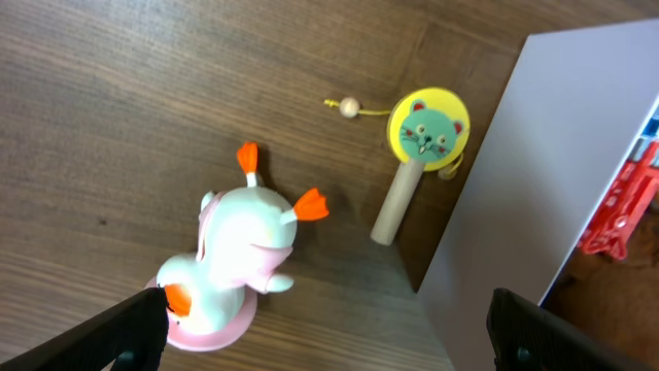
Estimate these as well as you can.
<question>What depth would a depth sensor at the camera report for the spot at <497, 108>?
Options: 40.3 in | 8.2 in | 14.0 in | 23.7 in</question>
<answer>8.2 in</answer>
<question>What depth would a depth sensor at the camera report for the spot at <140, 171>?
Options: 2.9 in | 8.0 in | 13.3 in | 4.8 in</question>
<answer>8.0 in</answer>
<question>What depth would a depth sensor at the camera report for the spot at <627, 207>?
Options: 3.7 in | 10.4 in | 2.2 in | 6.2 in</question>
<answer>6.2 in</answer>
